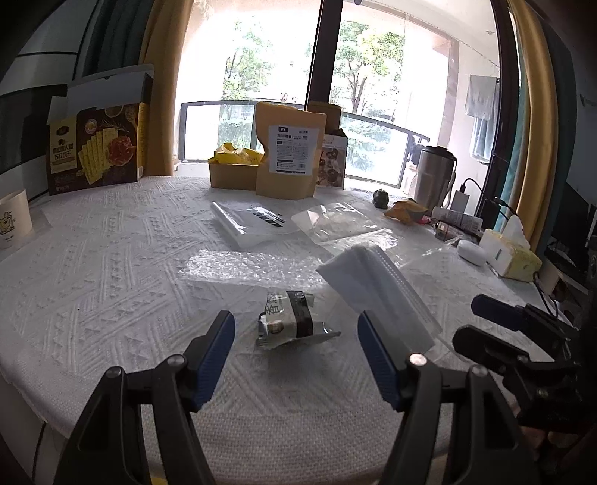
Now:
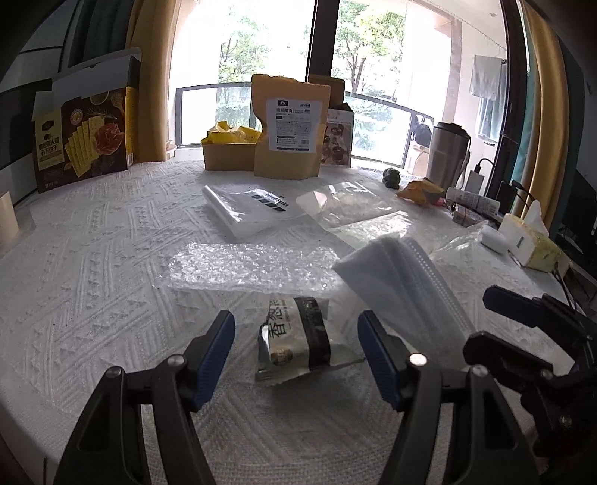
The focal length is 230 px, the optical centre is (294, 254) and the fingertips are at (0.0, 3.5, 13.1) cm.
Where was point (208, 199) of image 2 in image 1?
[215, 214]
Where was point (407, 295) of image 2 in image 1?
[375, 292]
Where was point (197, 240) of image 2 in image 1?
[207, 247]
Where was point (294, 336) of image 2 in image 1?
[285, 313]
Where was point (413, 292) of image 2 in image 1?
[380, 289]
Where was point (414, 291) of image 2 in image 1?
[381, 289]
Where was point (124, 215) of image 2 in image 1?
[139, 223]
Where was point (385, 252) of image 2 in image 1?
[356, 257]
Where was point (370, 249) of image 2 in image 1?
[344, 255]
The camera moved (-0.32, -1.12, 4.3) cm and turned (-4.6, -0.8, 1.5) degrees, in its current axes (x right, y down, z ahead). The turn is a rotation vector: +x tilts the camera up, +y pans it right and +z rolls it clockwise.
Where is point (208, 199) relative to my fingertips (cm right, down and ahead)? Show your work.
In image 1: (215, 214)
Lens distortion: small
Corrected for the turn = (215, 214) rotated by (4.6, 0.8, -1.5) degrees = (216, 197)
Disparity in x = 216 − 208 = 8 px, too small to triangulate
Depth ≈ 26.0 cm
Right of the camera ≈ -10.5 cm
Down from the camera ≈ -6.7 cm
Offset = (right, down, depth) − fingertips = (-10.5, -6.7, 26.0) − (0.0, 3.5, 13.1) = (-10.5, -10.2, 12.9) cm
Is that point where the fingertips would close? no
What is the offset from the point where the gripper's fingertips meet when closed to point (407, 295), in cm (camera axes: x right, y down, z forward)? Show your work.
In image 1: (375, 292)
Lens distortion: too large to triangulate
Depth ≈ 12.1 cm
Right of the camera ≈ 6.5 cm
Down from the camera ≈ 2.4 cm
Offset = (right, down, depth) − fingertips = (6.5, 2.4, 12.1) − (0.0, 3.5, 13.1) = (6.5, -1.1, -1.0) cm
Is that point where the fingertips would close? no
